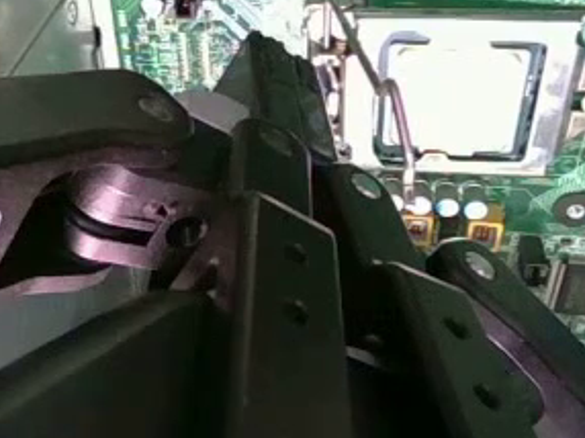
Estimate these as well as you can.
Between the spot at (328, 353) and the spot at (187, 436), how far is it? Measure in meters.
0.018 meters
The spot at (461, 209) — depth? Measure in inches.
8.9 inches
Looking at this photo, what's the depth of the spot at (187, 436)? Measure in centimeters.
7.3 centimeters
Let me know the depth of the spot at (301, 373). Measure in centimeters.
7.9 centimeters
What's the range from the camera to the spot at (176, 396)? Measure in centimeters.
7.7 centimeters
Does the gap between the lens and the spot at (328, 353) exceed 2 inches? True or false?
true
